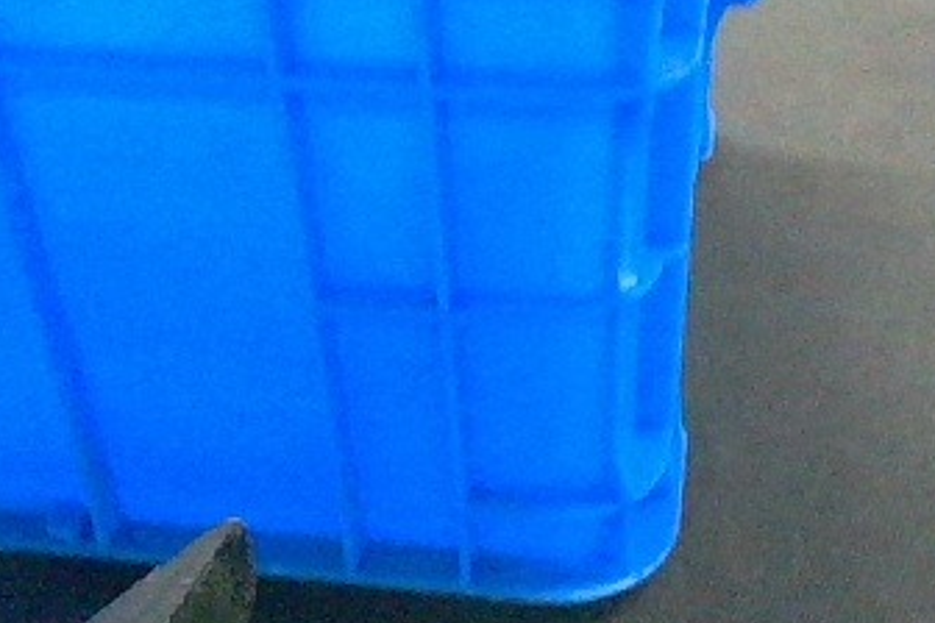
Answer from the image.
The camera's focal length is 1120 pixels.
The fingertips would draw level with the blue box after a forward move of 0.125 m.
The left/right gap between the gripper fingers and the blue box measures 0.089 m to the left.
